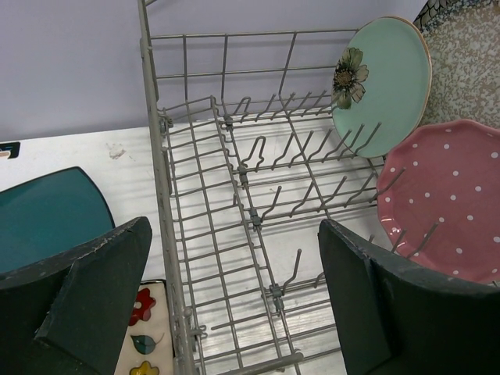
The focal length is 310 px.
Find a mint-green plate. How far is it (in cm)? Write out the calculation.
Position in the image: (383, 77)
Endpoints: (362, 156), (399, 18)
Span in the image = √((399 − 362)² + (156 − 18)²) = 143 px
Real span ≈ 19.3 cm
Depth = focal length × real span ÷ span in the image = 310 × 19.3 ÷ 143 = 41.8 cm
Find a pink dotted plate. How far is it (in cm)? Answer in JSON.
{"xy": [447, 187], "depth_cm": 37.6}
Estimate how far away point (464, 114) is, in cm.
39.0
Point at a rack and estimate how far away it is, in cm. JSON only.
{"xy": [251, 171], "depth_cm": 47.0}
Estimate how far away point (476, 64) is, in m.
0.373
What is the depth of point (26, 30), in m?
0.377
